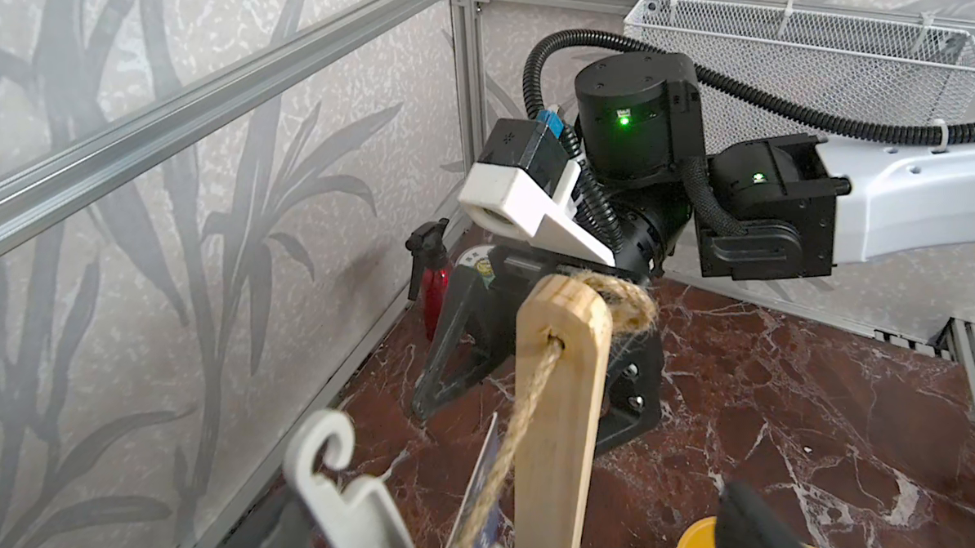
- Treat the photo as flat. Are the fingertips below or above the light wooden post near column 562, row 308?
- below
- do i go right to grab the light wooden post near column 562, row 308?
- yes
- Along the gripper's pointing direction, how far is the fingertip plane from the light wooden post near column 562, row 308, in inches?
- 2.7 in
